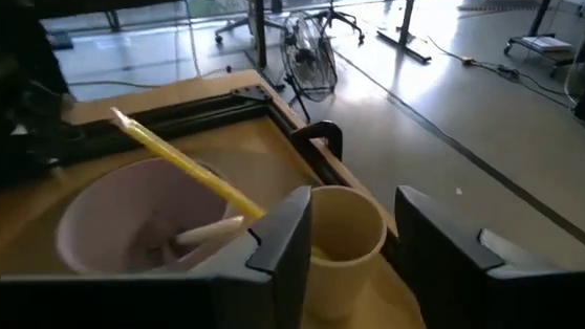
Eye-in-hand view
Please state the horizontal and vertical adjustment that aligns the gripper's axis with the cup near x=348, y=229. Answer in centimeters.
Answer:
right: 0.8 centimetres, down: 12.1 centimetres
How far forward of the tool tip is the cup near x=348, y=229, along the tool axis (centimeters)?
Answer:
15.4 centimetres
